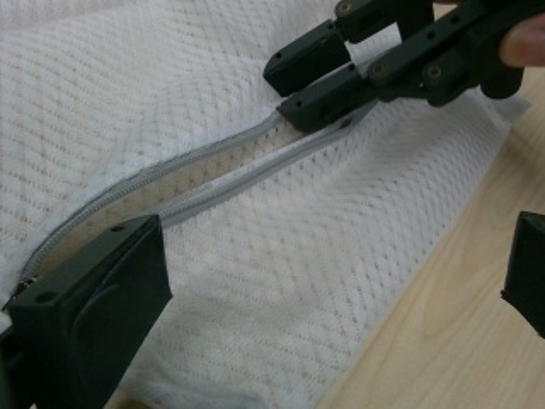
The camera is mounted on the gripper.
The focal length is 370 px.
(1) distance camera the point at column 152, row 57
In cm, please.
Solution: About 18.5 cm.
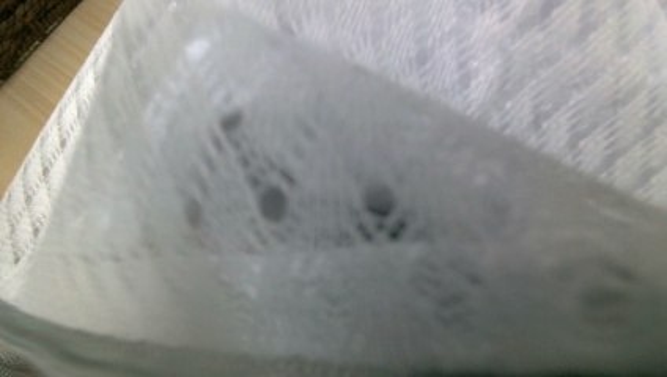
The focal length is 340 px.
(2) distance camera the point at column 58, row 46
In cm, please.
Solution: About 17.8 cm.
